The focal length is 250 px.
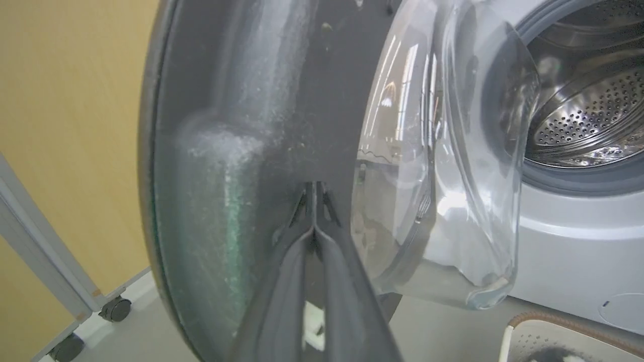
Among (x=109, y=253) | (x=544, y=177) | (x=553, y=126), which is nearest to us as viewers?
(x=544, y=177)

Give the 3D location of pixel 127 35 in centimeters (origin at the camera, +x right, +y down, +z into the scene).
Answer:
(-37.9, -27.5, 46.9)

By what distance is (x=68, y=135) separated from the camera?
443 millimetres

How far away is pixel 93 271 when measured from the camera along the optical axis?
538 millimetres

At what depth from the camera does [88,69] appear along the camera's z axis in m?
0.439

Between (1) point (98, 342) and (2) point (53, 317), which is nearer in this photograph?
(2) point (53, 317)

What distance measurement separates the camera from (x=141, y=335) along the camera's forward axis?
1.973 ft

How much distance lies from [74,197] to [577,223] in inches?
38.40

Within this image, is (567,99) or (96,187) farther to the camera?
(567,99)

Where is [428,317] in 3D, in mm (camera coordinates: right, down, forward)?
(261, 342, 573)

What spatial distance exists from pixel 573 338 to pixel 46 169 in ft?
3.195

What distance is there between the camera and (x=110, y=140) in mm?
494

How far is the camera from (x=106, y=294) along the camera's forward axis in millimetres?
572

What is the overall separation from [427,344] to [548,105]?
707 millimetres

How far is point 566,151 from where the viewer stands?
2.157 ft

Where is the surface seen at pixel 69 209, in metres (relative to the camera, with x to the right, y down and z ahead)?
(-0.502, 0.072, 0.474)

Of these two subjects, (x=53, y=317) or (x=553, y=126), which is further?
(x=553, y=126)

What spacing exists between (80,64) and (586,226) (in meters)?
0.979

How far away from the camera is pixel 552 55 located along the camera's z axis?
0.609 m

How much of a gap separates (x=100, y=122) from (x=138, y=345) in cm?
53.5

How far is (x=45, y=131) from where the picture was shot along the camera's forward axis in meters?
0.417

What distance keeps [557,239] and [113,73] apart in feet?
3.014

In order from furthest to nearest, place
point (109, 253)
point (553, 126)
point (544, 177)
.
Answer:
point (553, 126), point (109, 253), point (544, 177)
